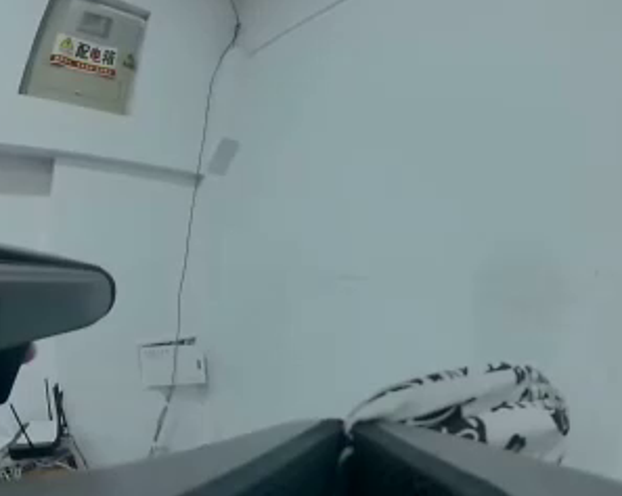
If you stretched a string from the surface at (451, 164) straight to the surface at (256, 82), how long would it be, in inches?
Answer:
~44.1 inches
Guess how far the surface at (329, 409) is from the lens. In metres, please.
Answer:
~1.116 metres
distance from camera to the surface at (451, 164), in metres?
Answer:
~0.856 metres
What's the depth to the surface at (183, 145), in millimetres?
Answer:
~1464 millimetres
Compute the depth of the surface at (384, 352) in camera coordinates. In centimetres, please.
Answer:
~97.5 centimetres
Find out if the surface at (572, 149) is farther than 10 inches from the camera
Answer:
yes
